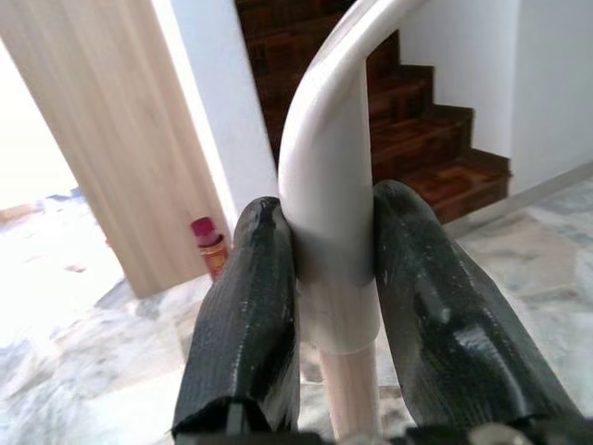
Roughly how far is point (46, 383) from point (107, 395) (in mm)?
267

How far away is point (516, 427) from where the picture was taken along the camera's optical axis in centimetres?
7.3

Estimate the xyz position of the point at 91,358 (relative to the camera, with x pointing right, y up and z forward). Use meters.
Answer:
(-0.703, -0.485, 1.264)

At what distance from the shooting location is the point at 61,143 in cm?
120.1

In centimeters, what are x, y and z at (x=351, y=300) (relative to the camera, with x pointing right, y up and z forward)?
(1.3, -2.1, 9.2)

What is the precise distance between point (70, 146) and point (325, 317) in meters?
1.368

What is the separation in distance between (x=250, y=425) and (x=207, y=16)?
97.1cm

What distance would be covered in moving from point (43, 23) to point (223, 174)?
69.2cm

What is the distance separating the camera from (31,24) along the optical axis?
1068 mm

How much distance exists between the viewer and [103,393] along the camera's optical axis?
1.113 m

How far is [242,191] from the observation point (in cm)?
103.4

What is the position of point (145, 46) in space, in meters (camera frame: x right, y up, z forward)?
(-0.486, 0.536, 1.186)

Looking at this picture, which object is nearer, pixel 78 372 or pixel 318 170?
pixel 318 170

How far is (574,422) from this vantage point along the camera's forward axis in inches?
2.84

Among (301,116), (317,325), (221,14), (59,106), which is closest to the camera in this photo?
(301,116)

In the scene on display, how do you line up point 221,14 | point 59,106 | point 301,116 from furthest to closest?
point 59,106
point 221,14
point 301,116

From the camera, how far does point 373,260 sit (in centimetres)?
8.6

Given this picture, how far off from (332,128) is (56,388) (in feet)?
4.780

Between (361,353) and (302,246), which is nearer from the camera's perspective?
(302,246)

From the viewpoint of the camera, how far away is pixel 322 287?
0.090 meters

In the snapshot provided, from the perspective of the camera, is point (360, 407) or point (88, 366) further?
point (88, 366)

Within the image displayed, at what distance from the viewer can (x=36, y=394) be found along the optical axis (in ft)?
3.844

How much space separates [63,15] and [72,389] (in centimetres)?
112.4
